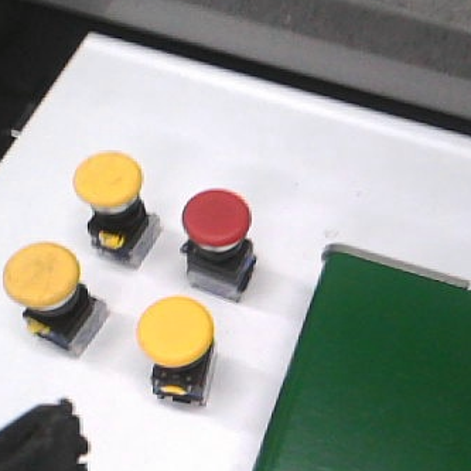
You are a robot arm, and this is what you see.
Q1. How far does the camera sit from the yellow button near x=176, y=331?
a: 4.9 inches
b: 8.2 inches
c: 13.6 inches
A1. c

Q2. To grasp the yellow button near x=176, y=331, what opening width is needed?
a: 1.4 inches
b: 2.5 inches
c: 0.8 inches
d: 0.4 inches
A2. a

